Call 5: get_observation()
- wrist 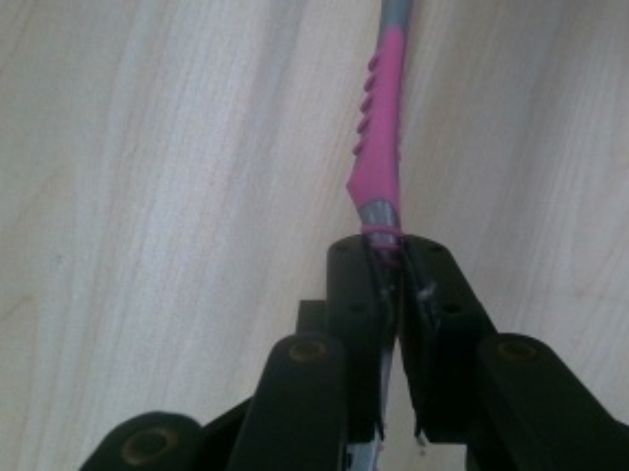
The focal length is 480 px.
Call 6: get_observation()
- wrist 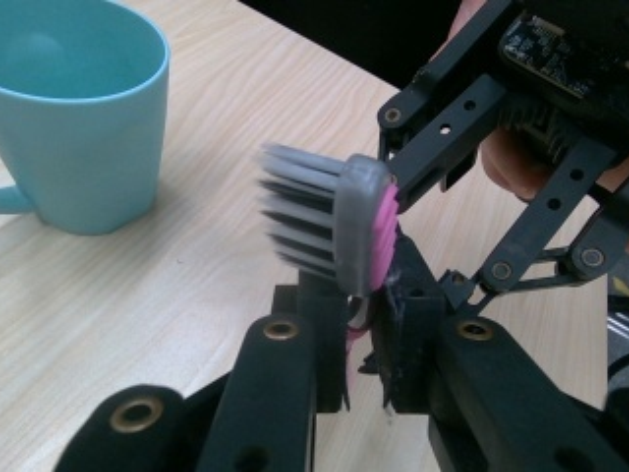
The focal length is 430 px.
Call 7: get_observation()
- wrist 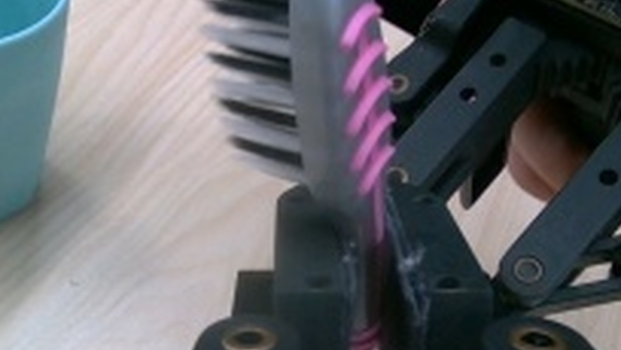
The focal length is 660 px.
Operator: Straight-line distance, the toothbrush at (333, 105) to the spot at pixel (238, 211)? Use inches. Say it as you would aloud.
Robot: ten inches
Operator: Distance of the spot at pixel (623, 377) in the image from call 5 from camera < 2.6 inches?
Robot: no
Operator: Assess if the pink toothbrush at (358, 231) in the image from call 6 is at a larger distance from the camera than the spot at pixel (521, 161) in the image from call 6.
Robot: no
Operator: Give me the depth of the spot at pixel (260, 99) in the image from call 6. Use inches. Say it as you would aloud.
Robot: fifteen inches
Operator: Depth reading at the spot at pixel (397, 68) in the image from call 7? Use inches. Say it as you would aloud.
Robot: six inches
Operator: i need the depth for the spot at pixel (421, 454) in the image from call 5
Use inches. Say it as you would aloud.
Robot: six inches
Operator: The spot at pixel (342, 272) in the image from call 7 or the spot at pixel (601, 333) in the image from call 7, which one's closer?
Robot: the spot at pixel (342, 272) in the image from call 7
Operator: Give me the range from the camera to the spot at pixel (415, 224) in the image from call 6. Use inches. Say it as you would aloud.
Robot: thirteen inches
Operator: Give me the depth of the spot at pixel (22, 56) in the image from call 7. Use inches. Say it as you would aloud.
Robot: eight inches
